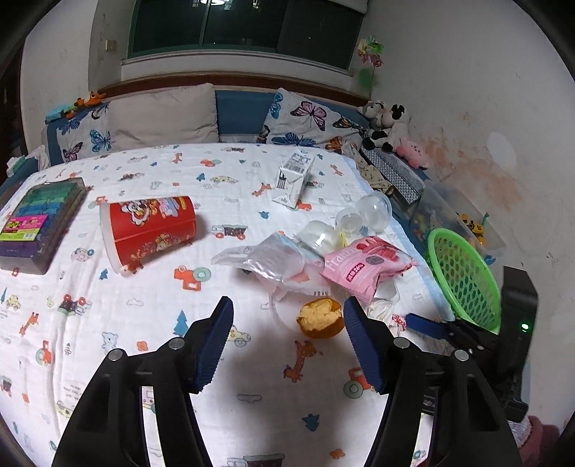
spatial distance the spot at pixel <385, 185> to the spot at pixel <258, 137> (inches) = 29.4
spatial distance the spot at pixel <162, 160> to the spot at pixel <202, 357> (inches) = 18.7
spatial distance the spot at pixel <332, 290> to the spot at pixel <246, 156> (inches) = 15.2
viewer distance to the spot at pixel <258, 137> (inches) = 44.7
depth reading for the spot at pixel <153, 202> (inches) = 8.6
camera range to the spot at pixel <246, 156> (inches) = 18.6
the spot at pixel <332, 290> distance to camera (inches) = 8.1
nearer item, the spot at pixel <385, 185> vs the spot at pixel <202, 357> = spot at pixel <202, 357>
